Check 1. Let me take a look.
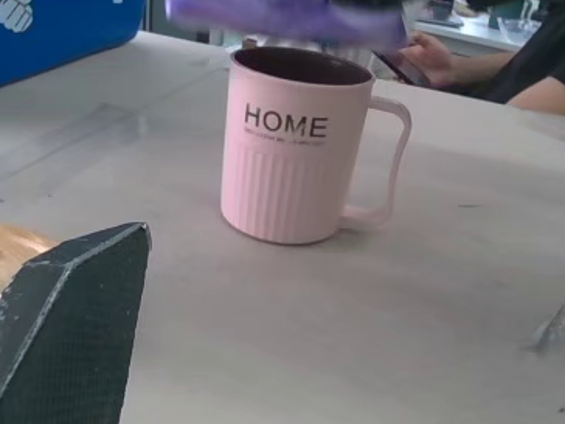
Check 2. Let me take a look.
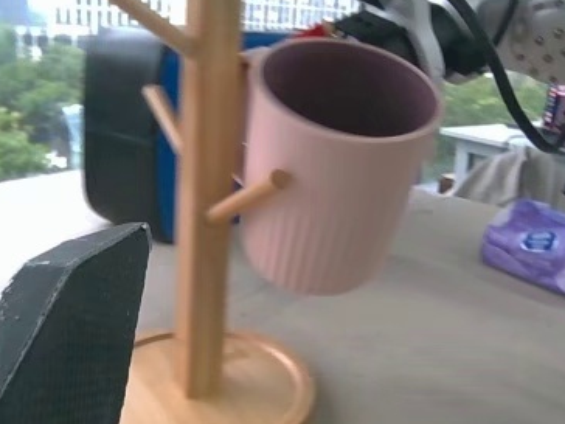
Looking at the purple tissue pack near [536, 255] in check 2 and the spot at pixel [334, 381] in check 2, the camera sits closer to the spot at pixel [334, 381] in check 2.
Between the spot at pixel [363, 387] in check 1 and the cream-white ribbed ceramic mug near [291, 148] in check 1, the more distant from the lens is the cream-white ribbed ceramic mug near [291, 148] in check 1.
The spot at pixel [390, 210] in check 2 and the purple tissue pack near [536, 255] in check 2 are 30.4 cm apart.
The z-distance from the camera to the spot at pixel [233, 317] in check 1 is 28.8 cm.
